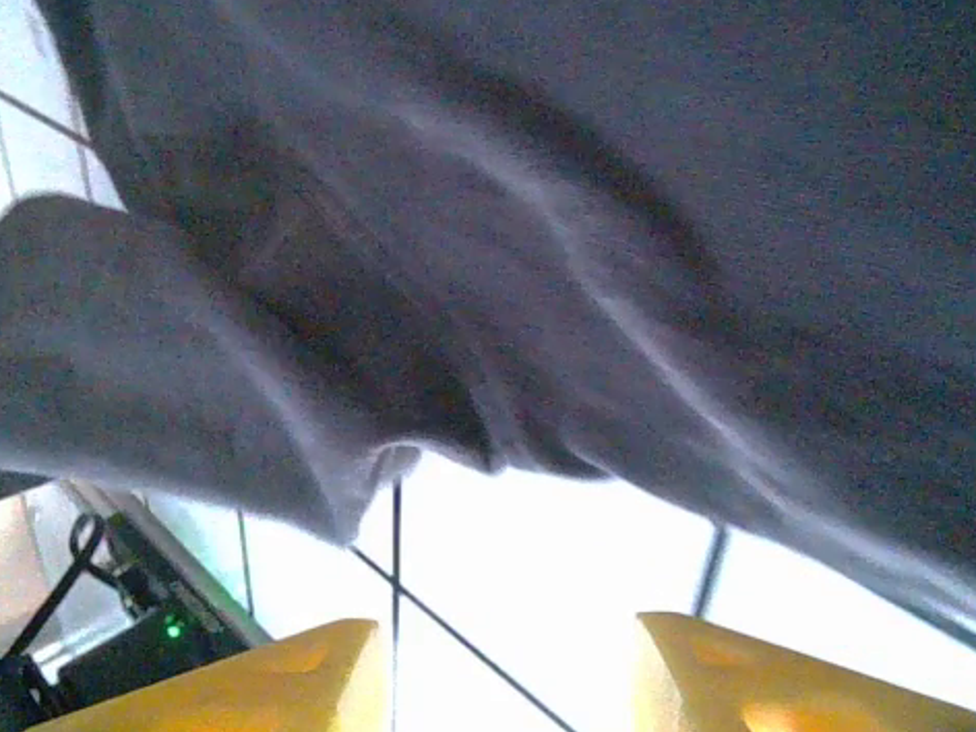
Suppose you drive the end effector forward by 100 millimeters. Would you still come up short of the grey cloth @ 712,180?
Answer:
No.
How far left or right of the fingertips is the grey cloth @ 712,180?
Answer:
Right: 3.5 centimeters.
